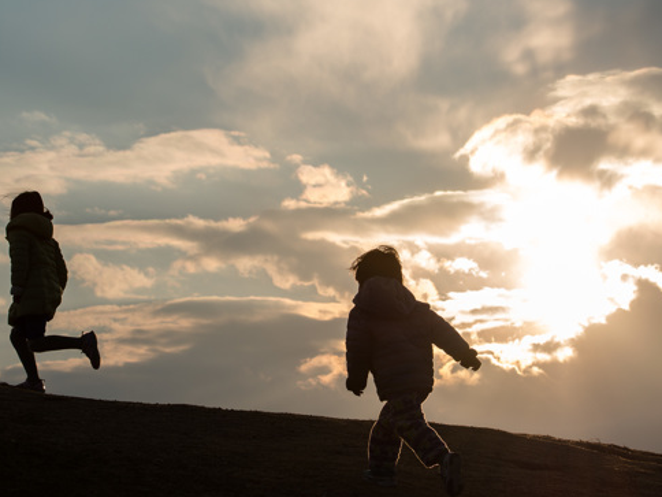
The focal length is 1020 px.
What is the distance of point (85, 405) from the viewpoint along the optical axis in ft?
37.7

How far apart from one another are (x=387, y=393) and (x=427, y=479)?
4.08ft

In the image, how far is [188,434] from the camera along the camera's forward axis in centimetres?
1075

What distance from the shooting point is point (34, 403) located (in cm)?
1111

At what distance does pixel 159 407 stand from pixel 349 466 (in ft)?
10.1

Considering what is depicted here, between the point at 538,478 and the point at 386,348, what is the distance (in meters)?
2.35

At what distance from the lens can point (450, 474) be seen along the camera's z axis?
879 cm

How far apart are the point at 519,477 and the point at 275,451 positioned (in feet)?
7.96

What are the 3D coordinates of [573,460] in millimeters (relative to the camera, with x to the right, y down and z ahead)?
(2660, 2329, 11709)

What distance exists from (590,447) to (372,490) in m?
5.18

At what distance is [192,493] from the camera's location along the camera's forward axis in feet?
27.4

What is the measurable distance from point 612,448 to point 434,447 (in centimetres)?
533

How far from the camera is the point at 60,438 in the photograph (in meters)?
9.51

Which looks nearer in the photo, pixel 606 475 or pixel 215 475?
pixel 215 475

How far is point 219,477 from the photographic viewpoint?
9.00 m

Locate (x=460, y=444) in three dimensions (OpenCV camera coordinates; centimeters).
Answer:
(145, 221, 1190)

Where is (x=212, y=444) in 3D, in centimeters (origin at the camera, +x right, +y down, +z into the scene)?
(-121, 198, 1042)

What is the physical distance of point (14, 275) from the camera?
1165cm

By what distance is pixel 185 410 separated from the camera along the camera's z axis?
12318 millimetres
